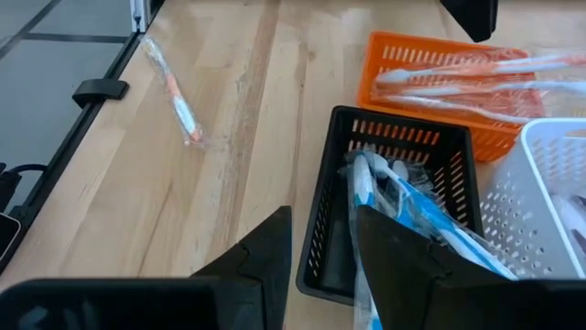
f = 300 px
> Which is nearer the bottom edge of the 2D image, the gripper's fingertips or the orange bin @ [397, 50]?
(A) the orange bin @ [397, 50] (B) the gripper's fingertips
(B) the gripper's fingertips
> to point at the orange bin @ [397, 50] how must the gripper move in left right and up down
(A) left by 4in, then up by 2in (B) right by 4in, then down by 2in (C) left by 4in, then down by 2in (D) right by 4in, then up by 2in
(D) right by 4in, then up by 2in
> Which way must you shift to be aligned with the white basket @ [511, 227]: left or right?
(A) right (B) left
(A) right
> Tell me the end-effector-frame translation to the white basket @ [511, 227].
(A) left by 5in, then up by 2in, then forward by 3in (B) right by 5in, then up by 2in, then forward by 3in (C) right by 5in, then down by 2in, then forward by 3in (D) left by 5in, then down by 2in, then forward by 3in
(C) right by 5in, then down by 2in, then forward by 3in
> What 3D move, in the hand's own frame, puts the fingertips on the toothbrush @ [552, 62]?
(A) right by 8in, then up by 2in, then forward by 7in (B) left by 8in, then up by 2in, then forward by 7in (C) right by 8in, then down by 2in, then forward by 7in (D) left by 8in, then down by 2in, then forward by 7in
(A) right by 8in, then up by 2in, then forward by 7in
